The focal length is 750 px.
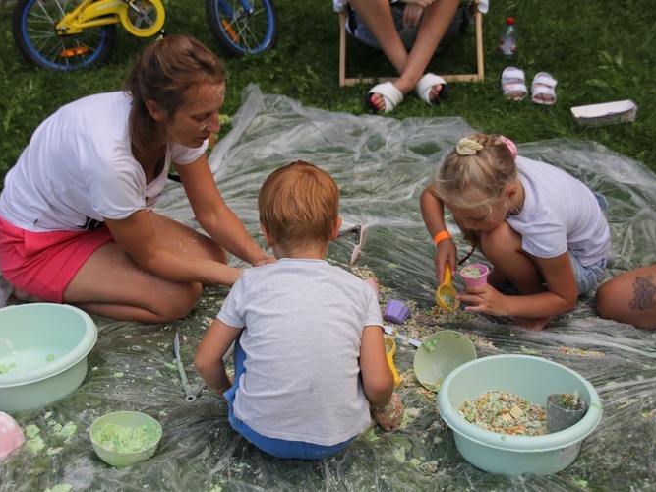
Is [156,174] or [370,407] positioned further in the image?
[156,174]

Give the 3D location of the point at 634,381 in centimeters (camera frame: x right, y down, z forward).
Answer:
(88, 39, 216)

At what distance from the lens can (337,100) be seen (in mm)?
4148

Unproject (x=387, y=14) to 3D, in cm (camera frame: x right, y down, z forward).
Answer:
(32, -125, 404)

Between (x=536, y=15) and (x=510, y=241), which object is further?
(x=536, y=15)

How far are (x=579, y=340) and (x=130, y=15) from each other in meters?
3.33

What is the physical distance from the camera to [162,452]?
6.53ft

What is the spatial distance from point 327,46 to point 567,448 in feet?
11.2

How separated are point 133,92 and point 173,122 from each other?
5.8 inches

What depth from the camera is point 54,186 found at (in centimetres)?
237

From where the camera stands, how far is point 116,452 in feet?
6.21

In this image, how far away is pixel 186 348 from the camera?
2421 mm

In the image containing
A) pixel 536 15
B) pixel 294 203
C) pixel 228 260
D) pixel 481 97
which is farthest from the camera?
pixel 536 15

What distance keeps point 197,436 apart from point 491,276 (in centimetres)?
121

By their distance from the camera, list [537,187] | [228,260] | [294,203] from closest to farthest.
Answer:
[294,203]
[537,187]
[228,260]

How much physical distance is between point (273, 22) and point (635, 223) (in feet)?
8.63

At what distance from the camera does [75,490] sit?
6.11ft

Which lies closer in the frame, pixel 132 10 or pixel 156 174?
pixel 156 174

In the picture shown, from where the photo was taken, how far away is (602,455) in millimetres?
1928

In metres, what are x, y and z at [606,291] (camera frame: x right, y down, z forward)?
(0.92, 0.15, 2.48)

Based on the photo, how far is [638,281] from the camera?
2.44 m

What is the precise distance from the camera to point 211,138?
245 centimetres

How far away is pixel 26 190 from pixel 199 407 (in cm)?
94
